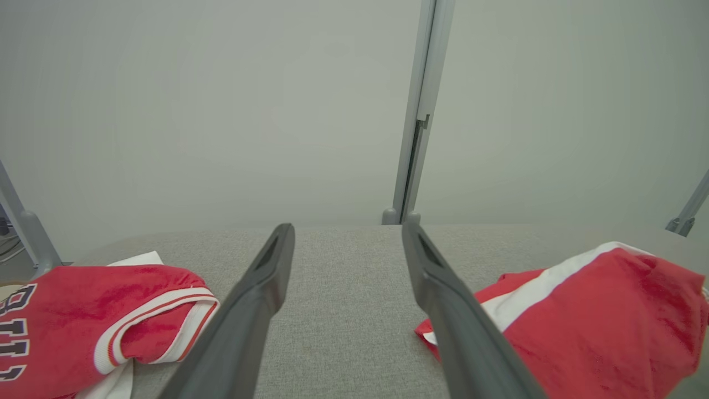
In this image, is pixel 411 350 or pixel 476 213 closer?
pixel 411 350

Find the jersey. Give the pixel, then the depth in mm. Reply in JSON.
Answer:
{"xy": [88, 322], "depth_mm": 205}

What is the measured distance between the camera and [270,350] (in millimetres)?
235

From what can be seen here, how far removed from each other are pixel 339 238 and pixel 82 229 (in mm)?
767

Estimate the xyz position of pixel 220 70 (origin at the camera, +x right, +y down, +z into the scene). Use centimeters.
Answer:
(-28.8, -30.3, 57.5)

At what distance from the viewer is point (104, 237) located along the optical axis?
72.2cm

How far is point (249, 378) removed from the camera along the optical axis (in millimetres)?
64

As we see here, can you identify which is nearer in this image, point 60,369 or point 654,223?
point 60,369

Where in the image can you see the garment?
(598, 310)

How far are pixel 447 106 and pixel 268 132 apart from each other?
0.434m

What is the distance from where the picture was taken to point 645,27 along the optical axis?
0.602m

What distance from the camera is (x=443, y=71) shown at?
0.617m

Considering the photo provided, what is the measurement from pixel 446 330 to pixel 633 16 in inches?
37.44

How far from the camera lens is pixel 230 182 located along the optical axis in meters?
0.695

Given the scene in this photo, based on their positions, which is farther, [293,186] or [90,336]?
[293,186]

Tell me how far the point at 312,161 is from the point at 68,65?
54.2 cm

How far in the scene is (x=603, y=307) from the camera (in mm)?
226

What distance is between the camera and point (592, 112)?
0.690 m

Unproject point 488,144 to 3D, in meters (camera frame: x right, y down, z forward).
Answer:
(0.351, -0.175, 0.711)
